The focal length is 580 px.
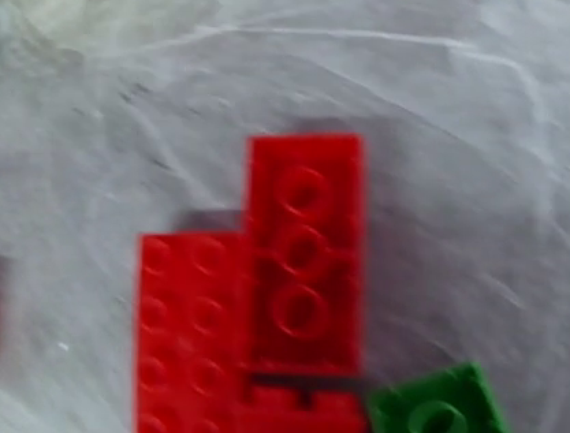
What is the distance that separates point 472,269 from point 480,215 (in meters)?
0.017

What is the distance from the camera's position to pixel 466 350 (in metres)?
0.158

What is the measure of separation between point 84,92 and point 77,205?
0.144ft

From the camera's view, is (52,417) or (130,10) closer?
(52,417)

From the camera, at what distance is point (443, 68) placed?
0.180m

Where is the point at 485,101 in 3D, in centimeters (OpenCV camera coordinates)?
(6.4, -3.7, 17.5)

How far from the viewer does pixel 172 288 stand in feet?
0.516

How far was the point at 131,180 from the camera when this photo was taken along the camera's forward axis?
0.190 metres

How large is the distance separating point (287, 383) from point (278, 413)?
16mm

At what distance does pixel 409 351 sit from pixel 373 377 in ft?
0.042

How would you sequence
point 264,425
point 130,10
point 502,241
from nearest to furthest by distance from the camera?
point 264,425
point 502,241
point 130,10

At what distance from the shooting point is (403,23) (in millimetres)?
187

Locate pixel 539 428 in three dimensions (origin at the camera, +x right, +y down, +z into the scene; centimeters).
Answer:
(7.4, 6.2, 14.8)

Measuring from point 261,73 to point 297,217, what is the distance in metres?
0.061

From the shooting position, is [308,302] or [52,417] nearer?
[308,302]

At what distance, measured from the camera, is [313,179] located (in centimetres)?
15.7

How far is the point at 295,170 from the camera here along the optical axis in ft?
0.517

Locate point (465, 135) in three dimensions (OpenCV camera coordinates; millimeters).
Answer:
(56, -25, 174)

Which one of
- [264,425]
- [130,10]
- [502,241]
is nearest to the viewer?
[264,425]

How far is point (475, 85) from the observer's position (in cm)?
17.7

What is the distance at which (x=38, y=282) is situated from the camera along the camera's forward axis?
18.8 cm

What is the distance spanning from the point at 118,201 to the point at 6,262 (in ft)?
0.168

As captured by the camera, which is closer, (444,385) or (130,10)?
(444,385)
